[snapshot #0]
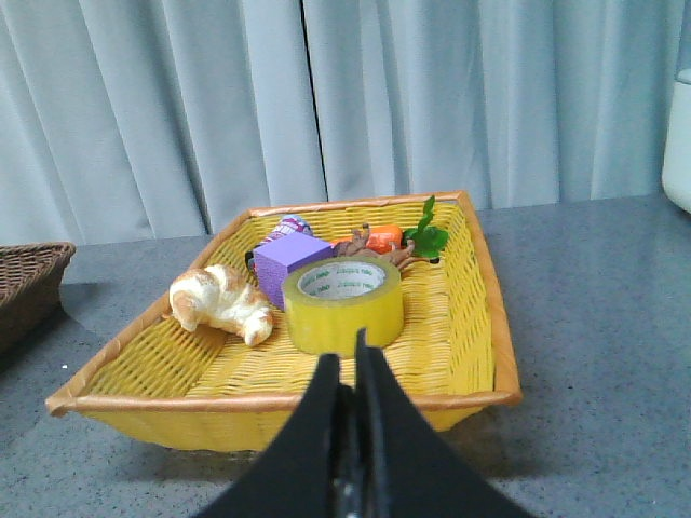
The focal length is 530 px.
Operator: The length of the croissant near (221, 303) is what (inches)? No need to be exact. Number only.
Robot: 4
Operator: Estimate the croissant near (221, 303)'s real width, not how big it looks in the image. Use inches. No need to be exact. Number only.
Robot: 2
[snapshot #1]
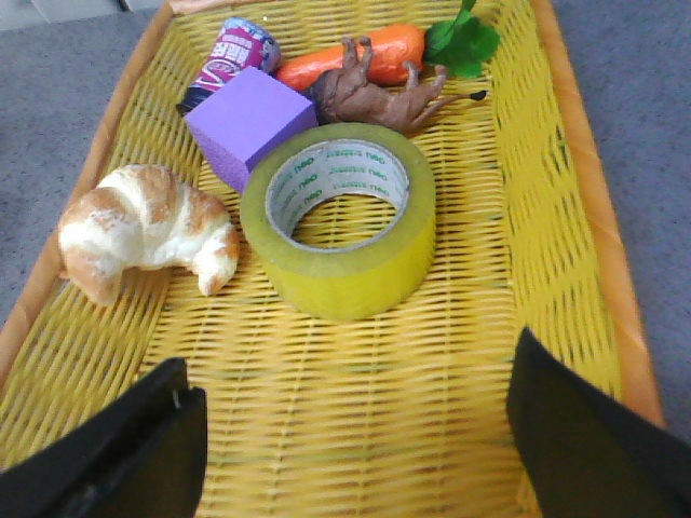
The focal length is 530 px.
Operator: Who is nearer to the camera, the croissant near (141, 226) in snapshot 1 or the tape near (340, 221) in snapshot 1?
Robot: croissant
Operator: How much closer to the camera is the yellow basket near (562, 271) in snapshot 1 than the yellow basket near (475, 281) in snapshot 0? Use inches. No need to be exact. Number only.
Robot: 7
